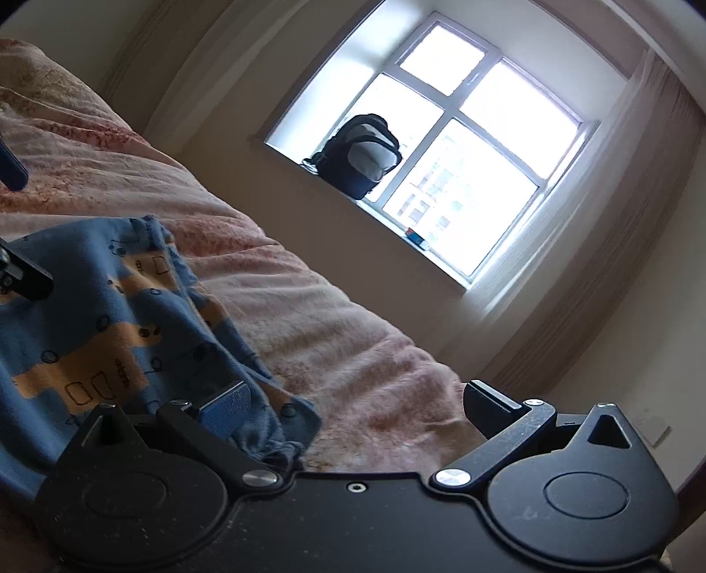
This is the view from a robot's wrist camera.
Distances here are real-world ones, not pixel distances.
How much is the distance from the spot at column 583, row 93 to the spot at column 182, row 93? Use a full sentence.
=> The distance from the spot at column 583, row 93 to the spot at column 182, row 93 is 2.50 m.
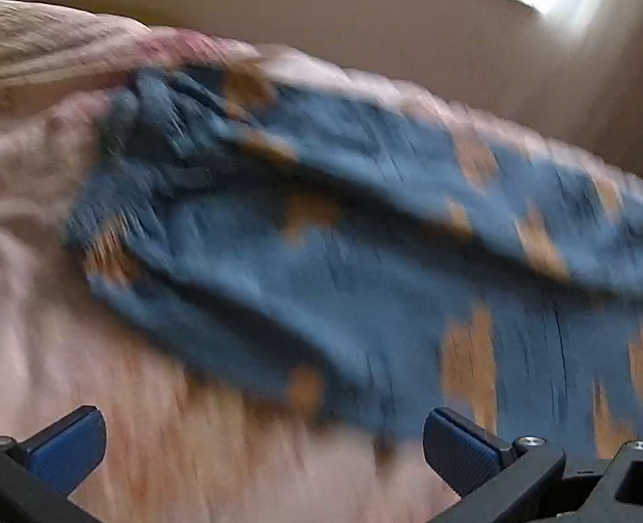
How much is the distance from the spot at column 540, row 353 to the spot at column 605, row 22? Use a full sentence.
=> The distance from the spot at column 540, row 353 to the spot at column 605, row 22 is 1.40 m.
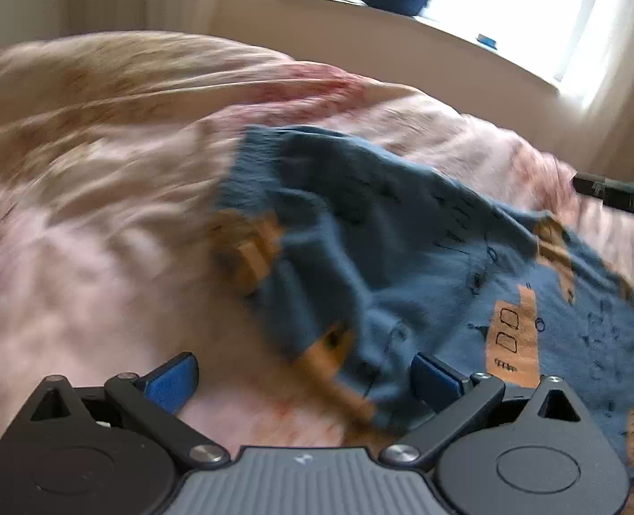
How much is the distance from the spot at column 167, row 162 to the spot at column 406, row 383? Use a full sentence.
=> The distance from the spot at column 167, row 162 to the spot at column 406, row 383 is 0.21 m.
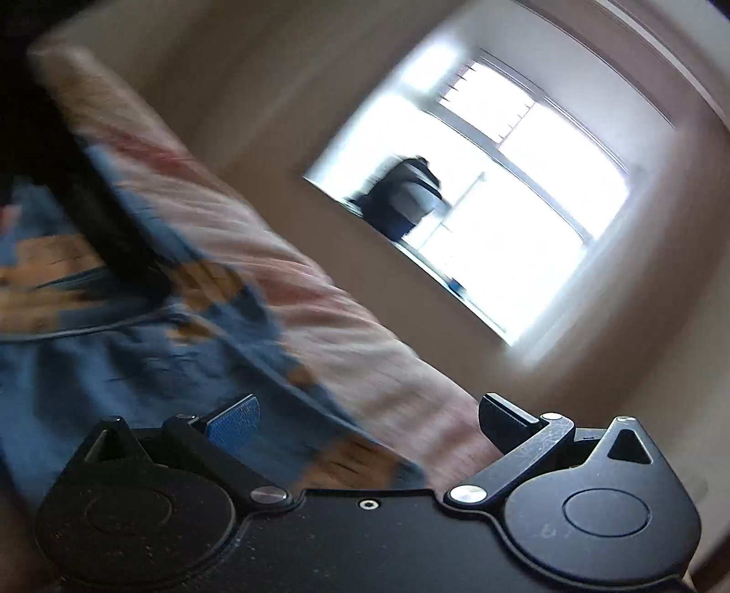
How much is the distance from the spot at column 122, row 452 to the spot at column 86, row 376? Use a full sentence.
=> The distance from the spot at column 122, row 452 to the spot at column 86, row 376 is 0.08 m.
